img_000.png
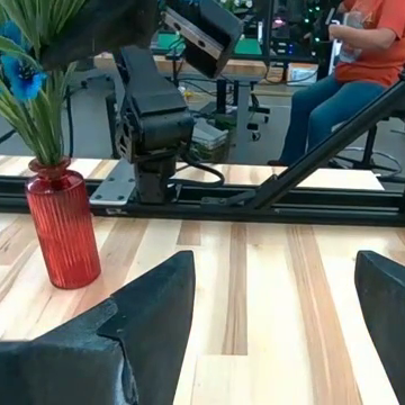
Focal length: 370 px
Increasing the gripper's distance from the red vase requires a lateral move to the right.
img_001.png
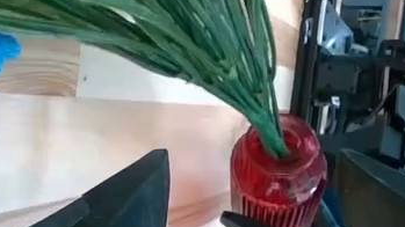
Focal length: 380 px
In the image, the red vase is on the right.
